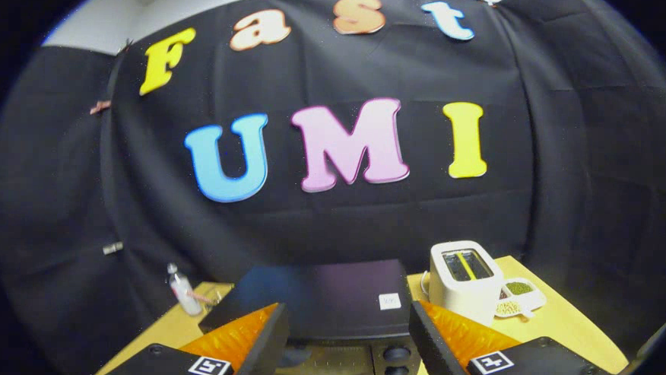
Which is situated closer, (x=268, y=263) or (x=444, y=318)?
(x=444, y=318)

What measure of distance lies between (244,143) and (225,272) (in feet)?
1.884

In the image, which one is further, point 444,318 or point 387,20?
point 387,20

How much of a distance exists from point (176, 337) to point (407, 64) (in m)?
1.209

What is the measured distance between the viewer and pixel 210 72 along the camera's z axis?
81.3cm

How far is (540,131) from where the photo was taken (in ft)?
2.389

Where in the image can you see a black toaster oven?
(337, 317)

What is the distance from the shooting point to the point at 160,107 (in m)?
0.838

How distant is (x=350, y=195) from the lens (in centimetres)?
84.3

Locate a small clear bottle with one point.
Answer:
(183,290)

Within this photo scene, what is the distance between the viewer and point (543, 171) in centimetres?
73.8

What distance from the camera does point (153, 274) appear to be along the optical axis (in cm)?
82.3

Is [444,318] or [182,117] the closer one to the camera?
[444,318]

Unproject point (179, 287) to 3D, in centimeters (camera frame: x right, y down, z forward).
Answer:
(-41.1, 29.2, 51.6)

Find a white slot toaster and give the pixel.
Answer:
[464, 279]

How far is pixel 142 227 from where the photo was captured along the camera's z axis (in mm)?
819

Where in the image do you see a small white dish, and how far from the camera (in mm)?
(519, 296), 398 mm

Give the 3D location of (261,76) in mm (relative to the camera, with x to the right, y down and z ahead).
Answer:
(-265, -475, 814)

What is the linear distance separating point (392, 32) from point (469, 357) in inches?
41.98

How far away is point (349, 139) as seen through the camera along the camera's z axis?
828 millimetres

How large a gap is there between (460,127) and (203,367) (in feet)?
3.169
